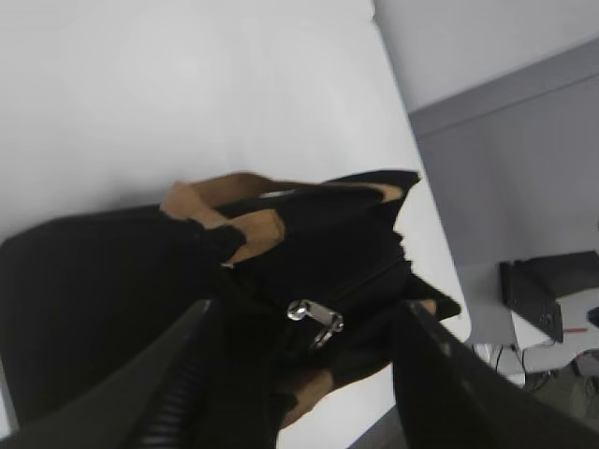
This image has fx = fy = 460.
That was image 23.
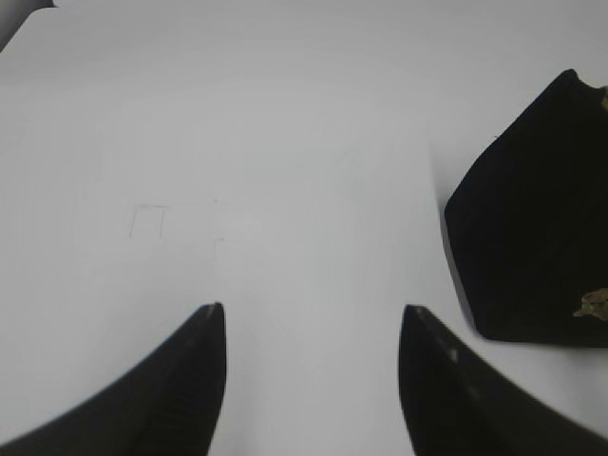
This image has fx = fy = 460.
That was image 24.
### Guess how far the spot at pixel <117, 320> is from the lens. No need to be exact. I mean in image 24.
288 millimetres

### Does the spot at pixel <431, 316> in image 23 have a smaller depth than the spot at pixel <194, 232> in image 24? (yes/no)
yes

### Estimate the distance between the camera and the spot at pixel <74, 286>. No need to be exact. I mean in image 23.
202 millimetres

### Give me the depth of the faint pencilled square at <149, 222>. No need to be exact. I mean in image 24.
335 millimetres

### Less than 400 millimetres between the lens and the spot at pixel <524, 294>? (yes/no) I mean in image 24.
yes

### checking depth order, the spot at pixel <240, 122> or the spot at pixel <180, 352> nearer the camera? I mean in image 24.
the spot at pixel <180, 352>

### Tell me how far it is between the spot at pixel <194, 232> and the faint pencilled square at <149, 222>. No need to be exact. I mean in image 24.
33 millimetres

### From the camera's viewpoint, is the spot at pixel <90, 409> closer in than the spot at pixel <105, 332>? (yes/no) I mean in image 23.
yes

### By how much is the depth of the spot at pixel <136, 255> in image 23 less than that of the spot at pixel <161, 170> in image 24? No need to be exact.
161 millimetres

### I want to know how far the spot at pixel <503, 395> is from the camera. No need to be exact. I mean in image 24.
79 millimetres

